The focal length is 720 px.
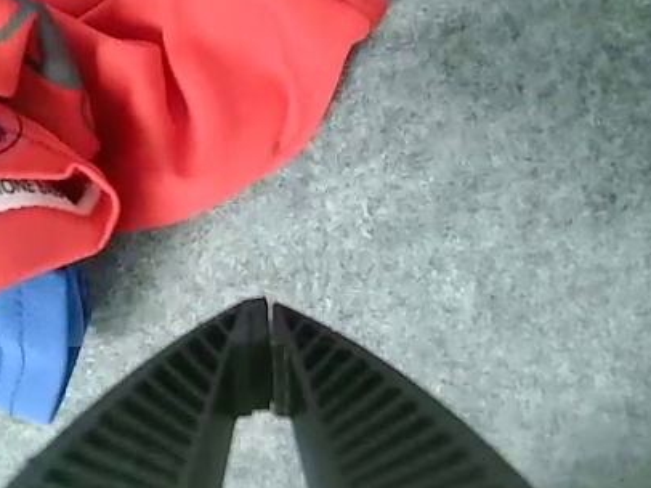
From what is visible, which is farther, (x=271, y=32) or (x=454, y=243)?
(x=454, y=243)

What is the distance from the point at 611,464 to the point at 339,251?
10.2 centimetres

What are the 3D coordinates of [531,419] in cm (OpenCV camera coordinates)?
(6.1, 5.2, 22.1)

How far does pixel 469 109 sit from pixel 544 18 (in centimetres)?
3.2

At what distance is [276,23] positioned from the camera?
0.185 m

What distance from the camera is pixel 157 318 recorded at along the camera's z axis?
0.229 m

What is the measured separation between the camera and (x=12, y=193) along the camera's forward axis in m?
0.155

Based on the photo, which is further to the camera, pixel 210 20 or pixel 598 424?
pixel 598 424

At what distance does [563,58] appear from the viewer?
0.199m

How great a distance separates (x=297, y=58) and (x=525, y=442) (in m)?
0.131

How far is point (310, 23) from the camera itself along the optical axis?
0.603ft

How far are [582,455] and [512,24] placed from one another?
0.127 metres

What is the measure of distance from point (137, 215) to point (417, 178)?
81 mm

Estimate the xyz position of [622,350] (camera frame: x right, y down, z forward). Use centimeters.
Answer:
(8.6, 3.1, 21.4)

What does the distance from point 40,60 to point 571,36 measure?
139 millimetres

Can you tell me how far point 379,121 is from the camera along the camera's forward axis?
8.21 inches

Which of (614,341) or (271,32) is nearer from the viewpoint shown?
(271,32)

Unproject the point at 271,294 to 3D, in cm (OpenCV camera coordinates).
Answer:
(-1.6, 1.5, 22.3)

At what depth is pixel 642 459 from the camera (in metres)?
0.220

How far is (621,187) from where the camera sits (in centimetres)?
20.5

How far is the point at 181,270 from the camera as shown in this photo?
224 mm
